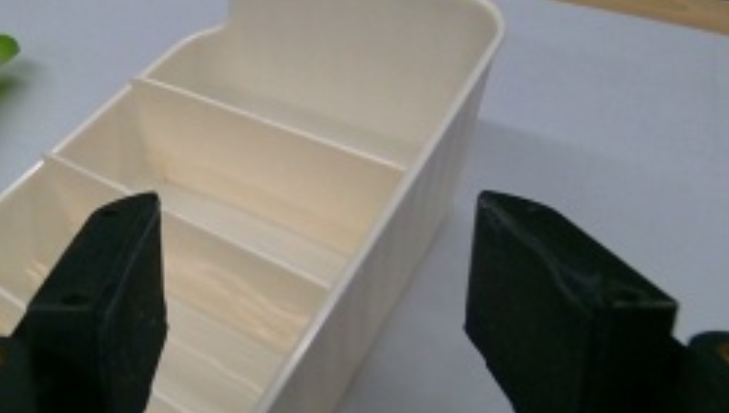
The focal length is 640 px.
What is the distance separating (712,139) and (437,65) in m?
0.154

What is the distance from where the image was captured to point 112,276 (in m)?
0.073

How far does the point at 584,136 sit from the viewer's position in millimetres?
325

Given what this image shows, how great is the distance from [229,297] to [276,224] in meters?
0.054

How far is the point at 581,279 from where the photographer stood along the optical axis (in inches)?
3.02

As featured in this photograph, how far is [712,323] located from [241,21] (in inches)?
8.82

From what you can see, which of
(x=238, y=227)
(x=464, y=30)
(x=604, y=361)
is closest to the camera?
(x=604, y=361)

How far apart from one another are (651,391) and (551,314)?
0.013 metres

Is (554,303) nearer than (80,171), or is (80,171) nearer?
(554,303)

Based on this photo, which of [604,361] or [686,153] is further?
[686,153]

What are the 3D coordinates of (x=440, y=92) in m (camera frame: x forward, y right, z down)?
(0.258, 0.029, -0.045)

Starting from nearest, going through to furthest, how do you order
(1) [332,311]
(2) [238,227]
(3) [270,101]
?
1. (1) [332,311]
2. (2) [238,227]
3. (3) [270,101]

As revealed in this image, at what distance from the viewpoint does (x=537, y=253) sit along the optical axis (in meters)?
0.083

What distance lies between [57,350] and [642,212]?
274mm

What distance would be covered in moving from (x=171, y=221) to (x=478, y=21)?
0.129m

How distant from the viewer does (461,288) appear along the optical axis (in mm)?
262

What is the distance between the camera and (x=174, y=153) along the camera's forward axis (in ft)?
0.885

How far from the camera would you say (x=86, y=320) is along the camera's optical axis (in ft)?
0.216

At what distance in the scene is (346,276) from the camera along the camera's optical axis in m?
0.150

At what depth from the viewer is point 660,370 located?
2.95 inches

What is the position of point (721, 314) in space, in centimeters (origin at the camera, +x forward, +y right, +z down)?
(26.2, 13.1, 4.0)

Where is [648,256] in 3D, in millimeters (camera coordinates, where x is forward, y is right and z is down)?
(278, 113, 20)

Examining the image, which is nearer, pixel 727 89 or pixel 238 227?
pixel 238 227
